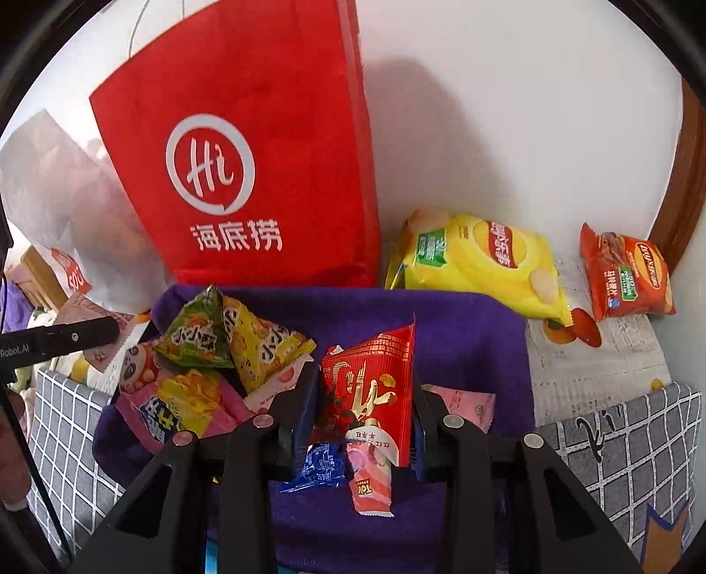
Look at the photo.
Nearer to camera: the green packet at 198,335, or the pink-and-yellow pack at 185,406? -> pink-and-yellow pack
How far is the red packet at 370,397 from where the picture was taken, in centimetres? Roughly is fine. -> 9
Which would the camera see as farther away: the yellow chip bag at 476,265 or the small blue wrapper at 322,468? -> yellow chip bag
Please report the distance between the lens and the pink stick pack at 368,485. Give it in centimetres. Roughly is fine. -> 13
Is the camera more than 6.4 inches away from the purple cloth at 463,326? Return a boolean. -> True
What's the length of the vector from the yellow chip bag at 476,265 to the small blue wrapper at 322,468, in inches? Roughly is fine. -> 8
